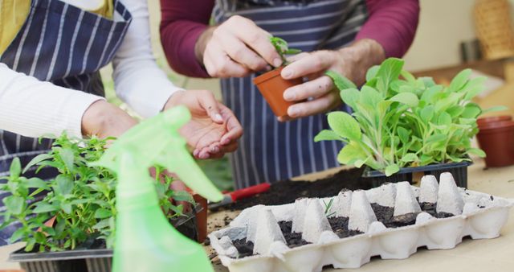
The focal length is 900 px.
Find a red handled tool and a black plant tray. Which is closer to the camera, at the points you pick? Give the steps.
Red handled tool: at (240, 195), depth ≈ 133.5 cm
Black plant tray: at (425, 170), depth ≈ 113.1 cm
Compare the depths: 113.1 < 133.5
Closer: black plant tray
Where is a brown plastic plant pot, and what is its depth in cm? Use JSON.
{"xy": [275, 90], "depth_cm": 132.4}
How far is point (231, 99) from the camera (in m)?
1.751
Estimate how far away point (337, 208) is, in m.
1.025
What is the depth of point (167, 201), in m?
0.951
